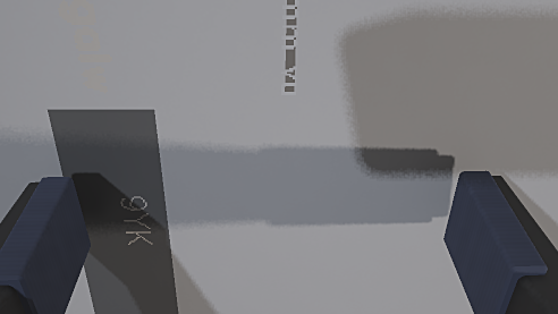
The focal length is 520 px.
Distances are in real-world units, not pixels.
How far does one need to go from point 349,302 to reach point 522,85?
0.208ft

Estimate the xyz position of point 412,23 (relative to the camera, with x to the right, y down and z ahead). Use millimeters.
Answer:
(24, -24, 93)

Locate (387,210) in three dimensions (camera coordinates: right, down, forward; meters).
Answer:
(0.024, 0.012, 0.114)

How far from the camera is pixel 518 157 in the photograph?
0.108 metres

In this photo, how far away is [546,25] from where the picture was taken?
0.094 metres

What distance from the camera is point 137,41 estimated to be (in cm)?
9.3

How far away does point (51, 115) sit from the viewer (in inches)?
3.94

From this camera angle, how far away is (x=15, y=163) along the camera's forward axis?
105 mm

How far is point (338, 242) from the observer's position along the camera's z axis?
0.118 meters

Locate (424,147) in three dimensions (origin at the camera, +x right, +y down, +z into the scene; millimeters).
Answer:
(30, -2, 106)

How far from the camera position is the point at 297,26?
0.305ft

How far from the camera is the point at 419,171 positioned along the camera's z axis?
0.359ft

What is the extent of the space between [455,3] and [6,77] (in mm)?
82

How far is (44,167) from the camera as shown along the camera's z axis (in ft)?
0.347

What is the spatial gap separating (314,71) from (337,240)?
4.1 cm
